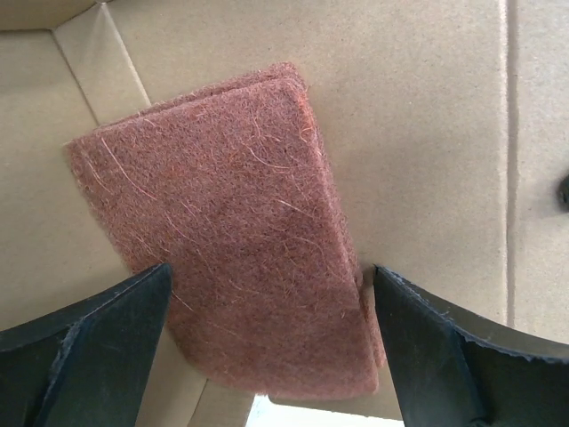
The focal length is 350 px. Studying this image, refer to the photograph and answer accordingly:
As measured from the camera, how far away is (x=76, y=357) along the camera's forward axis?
81 mm

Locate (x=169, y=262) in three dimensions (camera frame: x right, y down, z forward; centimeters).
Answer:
(-5.1, 2.0, 14.5)

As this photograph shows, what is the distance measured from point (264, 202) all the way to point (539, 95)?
0.298 feet

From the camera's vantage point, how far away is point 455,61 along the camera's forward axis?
0.341 feet

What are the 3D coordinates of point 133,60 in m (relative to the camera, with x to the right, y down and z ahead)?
(-0.059, -0.058, 0.129)

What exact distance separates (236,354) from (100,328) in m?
0.084

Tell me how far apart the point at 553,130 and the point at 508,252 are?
4.5cm

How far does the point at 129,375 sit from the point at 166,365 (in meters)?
0.057

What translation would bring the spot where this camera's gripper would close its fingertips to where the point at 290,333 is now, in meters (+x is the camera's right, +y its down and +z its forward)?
(0.008, 0.026, 0.002)

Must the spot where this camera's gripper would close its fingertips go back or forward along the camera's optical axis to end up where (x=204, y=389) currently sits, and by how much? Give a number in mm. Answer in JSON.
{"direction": "forward", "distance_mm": 34}

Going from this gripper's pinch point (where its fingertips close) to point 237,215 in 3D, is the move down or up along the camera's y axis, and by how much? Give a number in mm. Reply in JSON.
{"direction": "up", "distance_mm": 25}

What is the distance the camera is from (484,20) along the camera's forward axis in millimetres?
98

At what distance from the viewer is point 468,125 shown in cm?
11.0

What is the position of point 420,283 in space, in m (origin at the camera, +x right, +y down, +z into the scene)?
(0.053, 0.027, 0.140)

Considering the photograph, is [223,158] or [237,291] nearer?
[223,158]

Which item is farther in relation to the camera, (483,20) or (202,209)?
(202,209)

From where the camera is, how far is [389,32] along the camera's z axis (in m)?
0.105

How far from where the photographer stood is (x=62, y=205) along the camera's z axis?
0.424ft

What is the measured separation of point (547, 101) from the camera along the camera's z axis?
0.103 m

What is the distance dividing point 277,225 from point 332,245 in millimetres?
20

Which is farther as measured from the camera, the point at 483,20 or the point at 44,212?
the point at 44,212

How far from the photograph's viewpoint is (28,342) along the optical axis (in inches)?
2.74

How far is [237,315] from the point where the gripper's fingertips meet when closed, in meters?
0.023

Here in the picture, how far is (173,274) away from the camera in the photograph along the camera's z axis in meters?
0.145

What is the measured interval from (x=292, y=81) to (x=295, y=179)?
30mm
